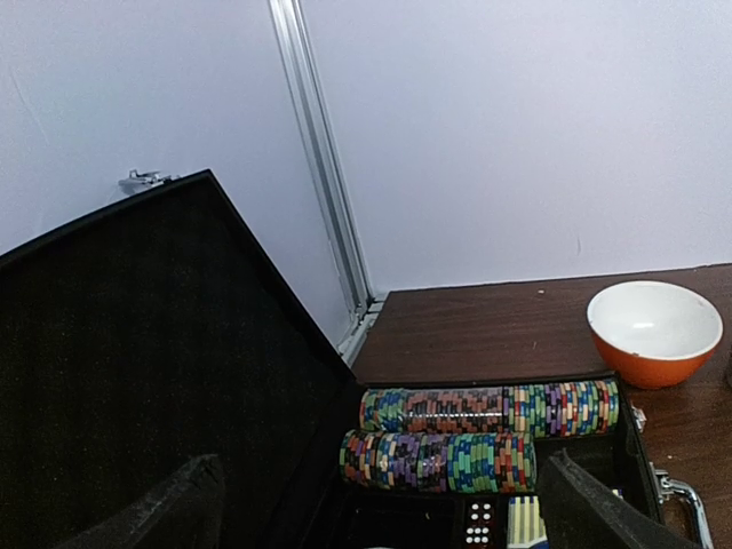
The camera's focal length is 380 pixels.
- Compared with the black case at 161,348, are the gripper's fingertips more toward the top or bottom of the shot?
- bottom
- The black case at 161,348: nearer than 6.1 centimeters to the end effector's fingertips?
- no
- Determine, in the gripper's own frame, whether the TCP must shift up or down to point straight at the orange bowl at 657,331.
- down
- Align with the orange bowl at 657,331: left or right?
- right
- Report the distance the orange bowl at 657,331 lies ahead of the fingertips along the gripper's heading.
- 17.5 centimeters
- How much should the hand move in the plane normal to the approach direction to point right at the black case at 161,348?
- left by 12.1 centimeters, down by 2.3 centimeters
